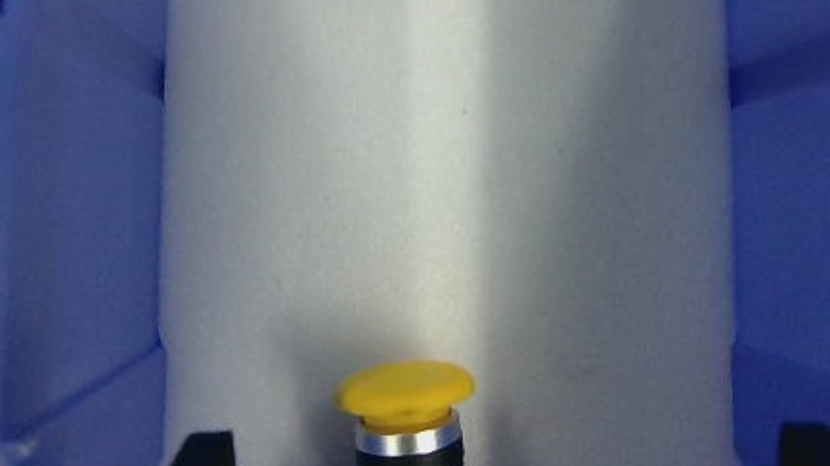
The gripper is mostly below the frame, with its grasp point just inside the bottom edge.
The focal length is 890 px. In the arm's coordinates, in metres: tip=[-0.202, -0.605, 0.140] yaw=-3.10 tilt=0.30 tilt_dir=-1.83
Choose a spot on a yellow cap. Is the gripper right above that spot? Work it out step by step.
Yellow cap: at (408, 396)
Going straight down, the gripper lands at: (457, 395)
Gap right in the picture: about -0.013 m
Gap up in the picture: about 0.001 m
Picture right, in the arm's axes = (cos(yaw), sin(yaw)) = (cos(-3.10), sin(-3.10)) = (-0.999, -0.042)
Picture up, in the arm's axes = (-sin(yaw), cos(yaw)) = (0.042, -0.999)
Move = gap right * picture right + gap up * picture up = -0.013 * (-0.999, -0.042) + 0.001 * (0.042, -0.999) = (0.013, 0.000) m
Target = tip + move = (-0.202, -0.605) + (0.013, 0.000) = (-0.189, -0.605) m
Distance to move = sqrt(0.013^2 + 0.000^2) = 0.013 m
Lined up (within 0.02 m)? 0.013 < 0.02, so yes
